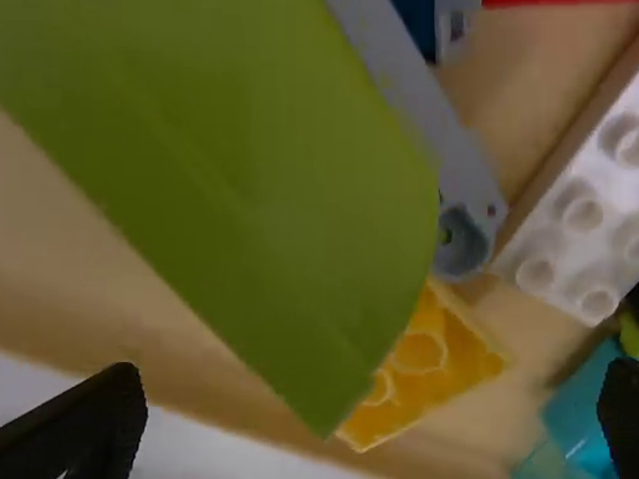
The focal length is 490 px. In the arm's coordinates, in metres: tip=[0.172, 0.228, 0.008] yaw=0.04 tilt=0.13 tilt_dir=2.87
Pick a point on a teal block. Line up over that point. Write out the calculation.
Teal block: pixel (572, 429)
Spot straight below the gripper: (390, 285)
Offset right in the picture ≈ 0.050 m
Offset up in the picture ≈ -0.035 m
Picture right, in the arm's axes = (cos(yaw), sin(yaw)) = (cos(0.04), sin(0.04)) = (0.999, 0.040)
Picture up, in the arm's axes = (-sin(yaw), cos(yaw)) = (-0.040, 0.999)
Move = offset right × picture right + offset up × picture up = 0.050 × (0.999, 0.040) + (-0.035) × (-0.040, 0.999) = (0.051, -0.033) m
New position = tip + move = (0.172, 0.228) + (0.051, -0.033) = (0.223, 0.195) m
Distance to move = √(0.051² + (-0.033)²) = 0.061 m
Lined up already (within 0.02 m)? 0.061 ≥ 0.02, so no
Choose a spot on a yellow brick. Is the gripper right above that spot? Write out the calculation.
Yellow brick: pixel (423, 372)
Spot straight below the gripper: (390, 285)
Offset right in the picture ≈ 0.010 m
Offset up in the picture ≈ -0.012 m
Picture right, in the arm's axes = (cos(yaw), sin(yaw)) = (cos(0.04), sin(0.04)) = (0.999, 0.040)
Picture up, in the arm's axes = (-sin(yaw), cos(yaw)) = (-0.040, 0.999)
Move = offset right × picture right + offset up × picture up = 0.010 × (0.999, 0.040) + (-0.012) × (-0.040, 0.999) = (0.010, -0.012) m
New position = tip + move = (0.172, 0.228) + (0.010, -0.012) = (0.182, 0.216) m
Distance to move = √(0.010² + (-0.012)²) = 0.016 m
Lined up (within 0.02 m)? 0.016 < 0.02, so yes
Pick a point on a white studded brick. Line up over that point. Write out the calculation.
White studded brick: pixel (634, 143)
Spot straight below the gripper: (390, 285)
Offset right in the picture ≈ 0.049 m
Offset up in the picture ≈ 0.043 m
Picture right, in the arm's axes = (cos(yaw), sin(yaw)) = (cos(0.04), sin(0.04)) = (0.999, 0.040)
Picture up, in the arm's axes = (-sin(yaw), cos(yaw)) = (-0.040, 0.999)
Move = offset right × picture right + offset up × picture up = 0.049 × (0.999, 0.040) + 0.043 × (-0.040, 0.999) = (0.047, 0.045) m
New position = tip + move = (0.172, 0.228) + (0.047, 0.045) = (0.219, 0.273) m
Distance to move = √(0.047² + 0.045²) = 0.065 m
Lined up already (within 0.02 m)? 0.065 ≥ 0.02, so no
